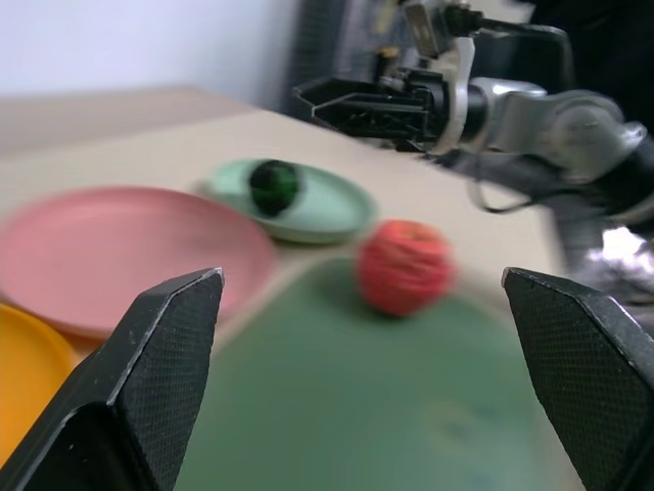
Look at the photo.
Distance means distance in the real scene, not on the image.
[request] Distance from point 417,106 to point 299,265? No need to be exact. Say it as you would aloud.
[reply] Seven inches
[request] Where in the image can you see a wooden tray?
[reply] No wooden tray in view
